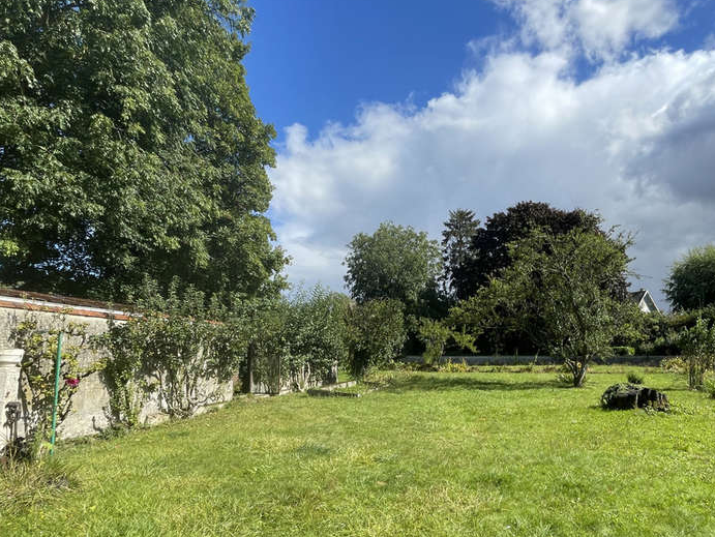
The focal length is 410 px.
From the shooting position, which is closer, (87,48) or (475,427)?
(475,427)

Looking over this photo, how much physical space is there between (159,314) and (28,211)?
422 centimetres

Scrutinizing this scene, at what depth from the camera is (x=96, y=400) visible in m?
6.84

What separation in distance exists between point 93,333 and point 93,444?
1.71 m

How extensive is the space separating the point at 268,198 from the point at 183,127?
5.06m

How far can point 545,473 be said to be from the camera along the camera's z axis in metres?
3.95

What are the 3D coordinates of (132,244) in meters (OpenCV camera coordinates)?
(-5.85, -0.47, 11.96)

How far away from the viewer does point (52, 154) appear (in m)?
9.56

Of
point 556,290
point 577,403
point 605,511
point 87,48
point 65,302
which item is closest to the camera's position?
point 605,511

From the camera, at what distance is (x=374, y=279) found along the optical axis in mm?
32914

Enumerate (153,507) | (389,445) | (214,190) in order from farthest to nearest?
1. (214,190)
2. (389,445)
3. (153,507)

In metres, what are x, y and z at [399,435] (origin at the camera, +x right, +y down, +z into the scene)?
(0.70, 2.67, 6.20)

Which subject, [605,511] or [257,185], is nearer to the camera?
[605,511]

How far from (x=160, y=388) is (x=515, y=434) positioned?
660 centimetres

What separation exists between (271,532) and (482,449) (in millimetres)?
3091

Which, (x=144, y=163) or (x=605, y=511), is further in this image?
(x=144, y=163)

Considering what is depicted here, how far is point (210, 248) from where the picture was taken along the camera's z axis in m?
15.4

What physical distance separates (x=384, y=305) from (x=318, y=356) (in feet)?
13.0

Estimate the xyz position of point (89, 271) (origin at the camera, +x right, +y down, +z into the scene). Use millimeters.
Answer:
(-7697, 278, 13182)

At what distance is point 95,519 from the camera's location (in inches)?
132

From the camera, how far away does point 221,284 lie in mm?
15887

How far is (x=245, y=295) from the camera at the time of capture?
15406 mm

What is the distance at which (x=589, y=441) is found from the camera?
16.9ft
